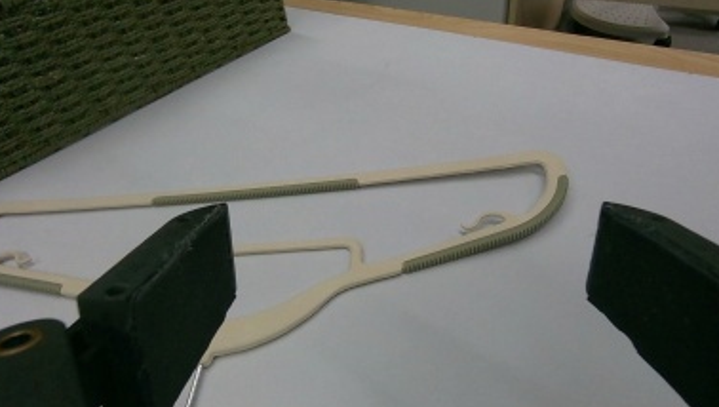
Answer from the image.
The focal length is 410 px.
- Is the spot at pixel [252, 126] set back farther from the camera than the spot at pixel [331, 162]? Reply YES or NO.
- YES.
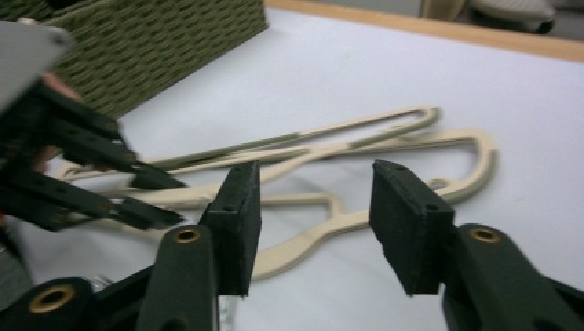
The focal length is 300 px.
- Is the spot at pixel [102, 128] set back farther from the camera than the spot at pixel [325, 204]? Reply YES or NO.
- NO.
